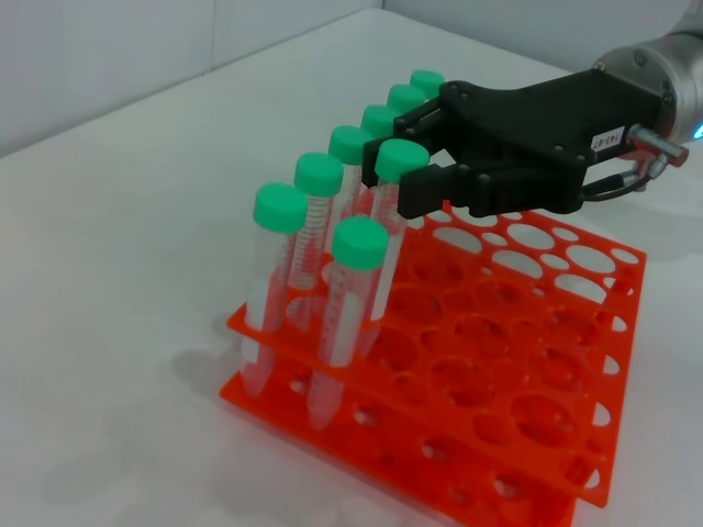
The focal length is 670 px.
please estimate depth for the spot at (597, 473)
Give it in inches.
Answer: 10.5 inches
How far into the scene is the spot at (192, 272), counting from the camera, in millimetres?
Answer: 392 millimetres
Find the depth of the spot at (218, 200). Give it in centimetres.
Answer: 46.0 centimetres
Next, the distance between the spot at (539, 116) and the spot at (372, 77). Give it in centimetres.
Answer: 43.1 centimetres
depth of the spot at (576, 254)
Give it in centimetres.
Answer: 47.0 centimetres
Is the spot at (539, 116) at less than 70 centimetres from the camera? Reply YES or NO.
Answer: YES
